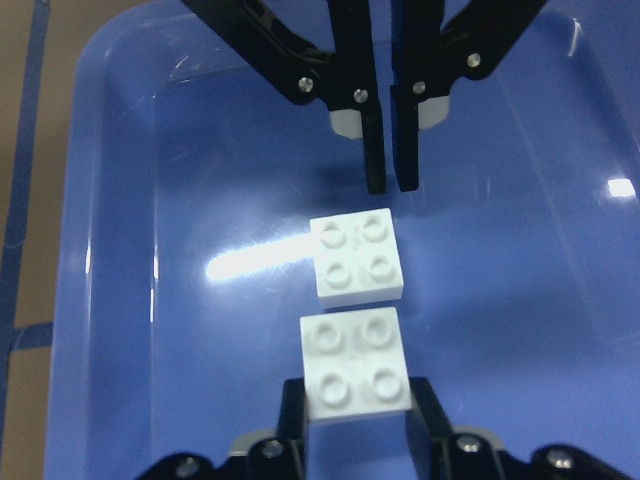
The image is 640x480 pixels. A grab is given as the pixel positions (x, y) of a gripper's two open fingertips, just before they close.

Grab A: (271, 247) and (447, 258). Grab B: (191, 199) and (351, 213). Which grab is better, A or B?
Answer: A

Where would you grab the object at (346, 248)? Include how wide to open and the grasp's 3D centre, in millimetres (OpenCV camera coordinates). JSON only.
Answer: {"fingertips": [[289, 274], [424, 258]], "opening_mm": 54, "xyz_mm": [14, 11, 184]}

